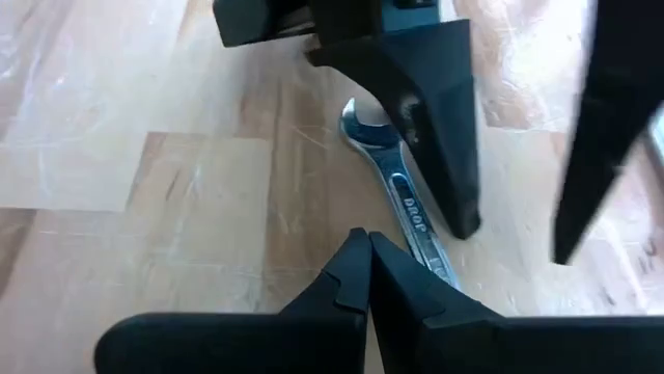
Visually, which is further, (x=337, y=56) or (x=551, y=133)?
(x=551, y=133)

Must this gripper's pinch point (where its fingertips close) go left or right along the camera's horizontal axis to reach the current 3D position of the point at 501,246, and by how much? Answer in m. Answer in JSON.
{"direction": "right", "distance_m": 0.059}

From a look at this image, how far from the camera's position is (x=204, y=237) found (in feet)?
0.416

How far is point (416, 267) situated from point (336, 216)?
0.063m

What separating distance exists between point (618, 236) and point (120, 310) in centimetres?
20.2

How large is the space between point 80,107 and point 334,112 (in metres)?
0.111

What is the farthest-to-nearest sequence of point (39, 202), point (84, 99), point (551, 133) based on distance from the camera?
point (551, 133) > point (84, 99) > point (39, 202)

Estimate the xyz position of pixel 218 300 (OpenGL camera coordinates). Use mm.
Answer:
(-41, -39, -117)

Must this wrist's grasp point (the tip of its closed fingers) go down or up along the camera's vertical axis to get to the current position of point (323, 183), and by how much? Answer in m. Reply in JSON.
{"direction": "up", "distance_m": 0.022}

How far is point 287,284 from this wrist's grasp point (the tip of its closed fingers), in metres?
0.034

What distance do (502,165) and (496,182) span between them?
10 mm

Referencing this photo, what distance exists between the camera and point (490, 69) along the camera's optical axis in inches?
7.25

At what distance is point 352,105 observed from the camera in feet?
0.524

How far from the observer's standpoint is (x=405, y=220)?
13.6 cm

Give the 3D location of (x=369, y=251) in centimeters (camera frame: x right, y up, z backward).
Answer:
(0.9, -1.6, -8.7)

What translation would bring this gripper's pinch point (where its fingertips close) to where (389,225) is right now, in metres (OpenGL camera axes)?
(0.012, 0.005, -0.027)

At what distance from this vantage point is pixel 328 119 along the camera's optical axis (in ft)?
0.509

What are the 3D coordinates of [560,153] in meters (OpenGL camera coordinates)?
(0.111, 0.018, -0.164)

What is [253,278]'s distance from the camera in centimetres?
12.2

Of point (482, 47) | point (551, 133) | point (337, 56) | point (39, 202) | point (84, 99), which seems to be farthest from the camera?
point (482, 47)

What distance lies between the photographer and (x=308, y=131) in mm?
151

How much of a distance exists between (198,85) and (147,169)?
0.152ft

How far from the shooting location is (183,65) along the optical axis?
0.520 feet

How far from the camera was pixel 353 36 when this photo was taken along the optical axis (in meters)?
0.100

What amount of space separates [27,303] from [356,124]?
139mm
